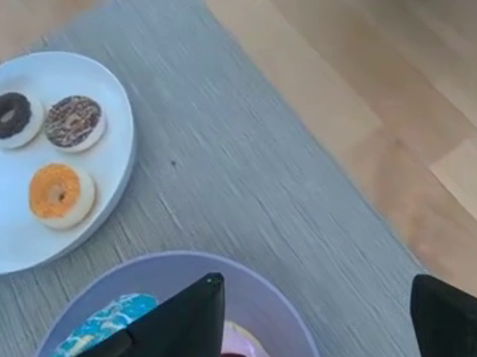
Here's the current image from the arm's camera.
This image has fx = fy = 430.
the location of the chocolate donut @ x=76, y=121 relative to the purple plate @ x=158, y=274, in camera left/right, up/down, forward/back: 8 centimeters left, 12 centimeters up and 5 centimeters forward
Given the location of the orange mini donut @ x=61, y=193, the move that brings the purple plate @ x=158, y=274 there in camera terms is 8 centimeters left, 6 centimeters up and 3 centimeters forward.
